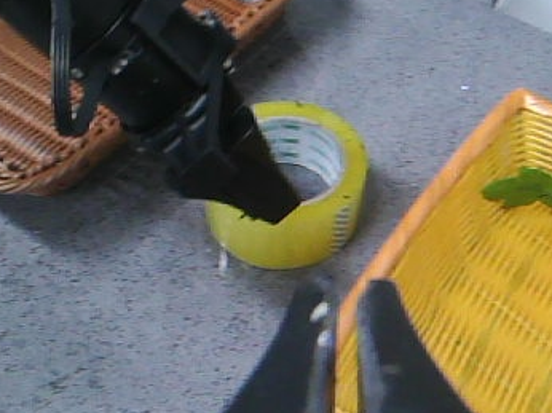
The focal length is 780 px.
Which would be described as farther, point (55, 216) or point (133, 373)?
point (55, 216)

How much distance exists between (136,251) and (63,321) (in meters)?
0.063

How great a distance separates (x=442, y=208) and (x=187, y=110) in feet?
0.627

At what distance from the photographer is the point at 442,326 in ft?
1.590

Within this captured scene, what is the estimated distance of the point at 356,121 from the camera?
0.605m

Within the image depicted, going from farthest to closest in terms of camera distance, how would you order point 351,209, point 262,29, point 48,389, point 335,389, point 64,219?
point 262,29 > point 64,219 > point 351,209 > point 48,389 > point 335,389

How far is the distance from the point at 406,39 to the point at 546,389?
12.88 inches

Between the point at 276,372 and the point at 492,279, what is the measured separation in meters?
0.441

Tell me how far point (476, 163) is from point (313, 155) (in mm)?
123

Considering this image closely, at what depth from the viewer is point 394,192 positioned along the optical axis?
1.846ft

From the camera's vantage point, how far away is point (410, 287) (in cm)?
46.7

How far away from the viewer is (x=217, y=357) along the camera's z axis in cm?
48.6

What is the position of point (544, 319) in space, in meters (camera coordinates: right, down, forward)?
(0.169, 0.071, 0.490)

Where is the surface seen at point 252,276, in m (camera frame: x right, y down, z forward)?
(-0.015, 0.045, 0.521)

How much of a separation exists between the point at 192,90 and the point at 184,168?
0.127ft

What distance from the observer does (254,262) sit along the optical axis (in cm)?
52.0

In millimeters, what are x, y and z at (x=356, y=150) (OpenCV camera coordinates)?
(54, -38, 525)

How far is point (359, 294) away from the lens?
0.348 feet

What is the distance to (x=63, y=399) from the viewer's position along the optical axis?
1.544 ft

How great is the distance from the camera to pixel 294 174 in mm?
573

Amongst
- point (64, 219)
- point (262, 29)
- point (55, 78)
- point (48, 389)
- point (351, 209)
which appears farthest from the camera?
point (262, 29)

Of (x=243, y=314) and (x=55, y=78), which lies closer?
(x=55, y=78)

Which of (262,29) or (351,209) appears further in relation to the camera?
(262,29)
